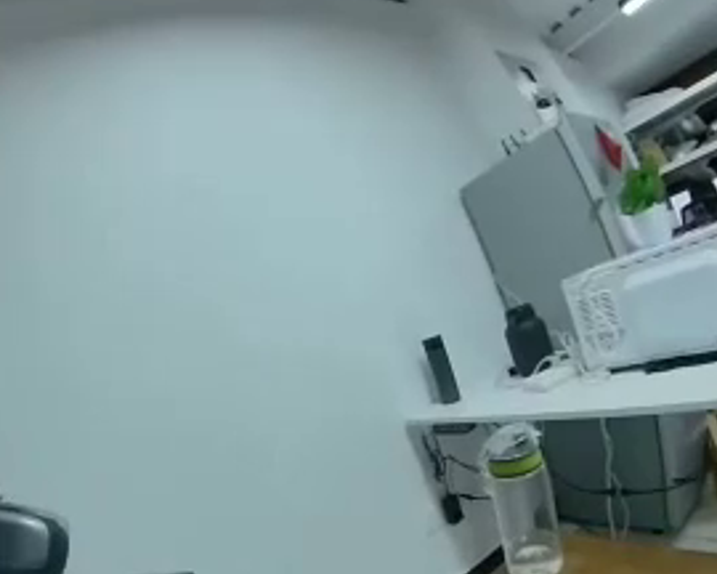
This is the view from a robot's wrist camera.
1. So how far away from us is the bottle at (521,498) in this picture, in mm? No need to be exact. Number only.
416
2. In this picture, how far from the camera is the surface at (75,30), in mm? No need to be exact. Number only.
1191
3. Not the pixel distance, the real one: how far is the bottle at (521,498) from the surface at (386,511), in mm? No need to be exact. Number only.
901
